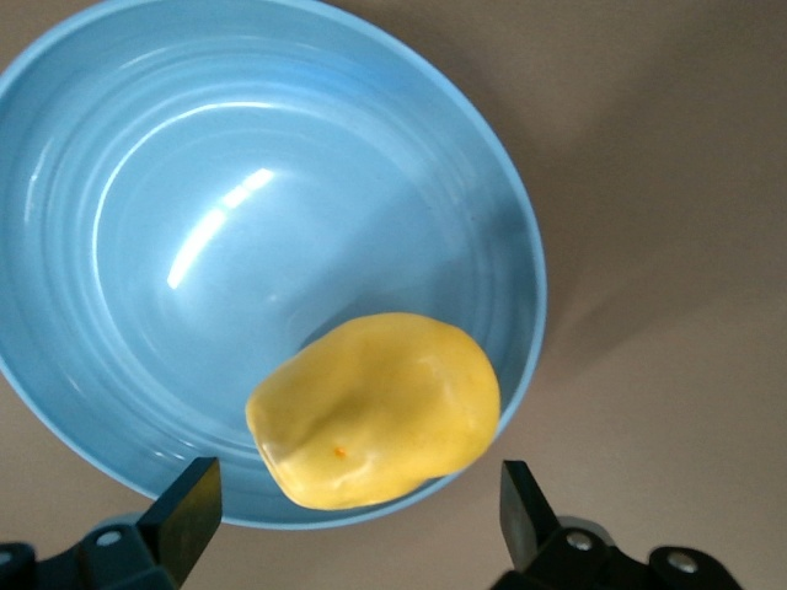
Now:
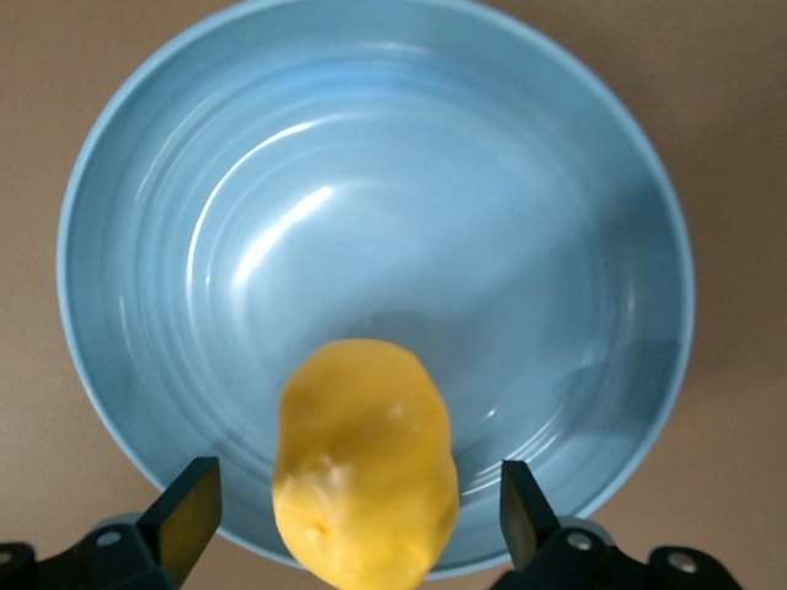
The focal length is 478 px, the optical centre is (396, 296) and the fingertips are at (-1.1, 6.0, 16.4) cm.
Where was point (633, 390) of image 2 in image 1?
[514, 324]
